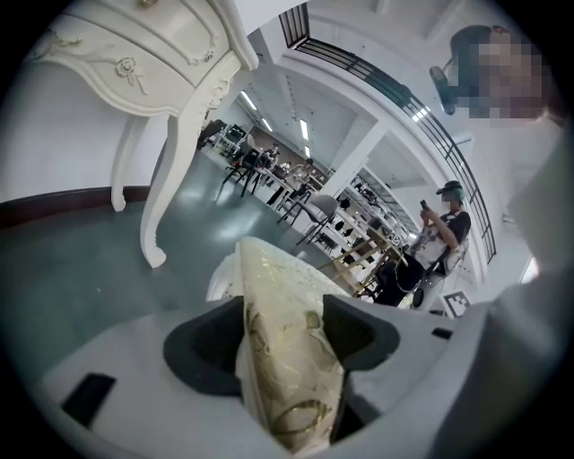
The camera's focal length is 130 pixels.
Looking from the camera, how much further away is the spot at x=288, y=191 than the spot at x=187, y=258? Round it. Answer in a sentence. Answer: Depth-wise, the spot at x=288, y=191 exceeds the spot at x=187, y=258 by 2.3 meters.
Need to know if the spot at x=260, y=122 is further from the camera than the spot at x=360, y=202. (Y/N) Answer: Y
Find the distance between the spot at x=189, y=201 and the camera. Round it. Answer in a sentence. Answer: The depth of the spot at x=189, y=201 is 0.9 meters.
How far are the spot at x=260, y=122 and the spot at x=371, y=194 from each other? Round it. Answer in a sentence. Answer: The spot at x=260, y=122 and the spot at x=371, y=194 sit about 4.9 meters from each other.
Report the depth value at the spot at x=404, y=206. Round it. Answer in a sentence. Answer: The spot at x=404, y=206 is at a depth of 1.8 meters.
what is distance of the spot at x=371, y=194 to the camera
Round it. Answer in a sentence. Answer: Measured from the camera, the spot at x=371, y=194 is 2.0 meters away.
